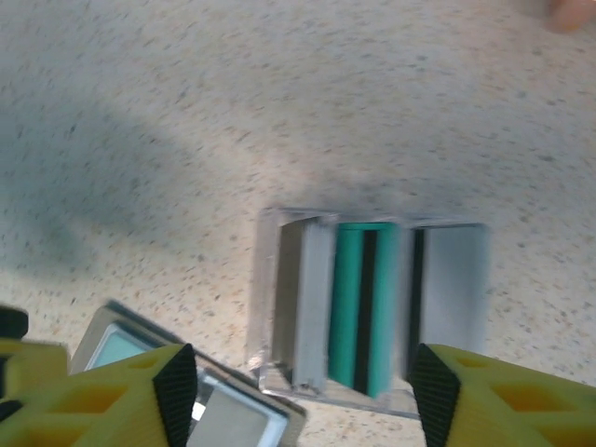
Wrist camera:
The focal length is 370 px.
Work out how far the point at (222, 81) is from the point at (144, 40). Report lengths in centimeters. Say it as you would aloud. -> seven centimetres
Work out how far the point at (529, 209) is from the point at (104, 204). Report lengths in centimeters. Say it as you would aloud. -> twenty-nine centimetres
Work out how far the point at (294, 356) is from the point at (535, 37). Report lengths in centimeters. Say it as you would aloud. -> twenty-six centimetres
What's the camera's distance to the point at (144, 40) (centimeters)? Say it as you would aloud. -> twenty-seven centimetres
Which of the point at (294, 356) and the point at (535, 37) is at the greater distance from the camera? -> the point at (535, 37)
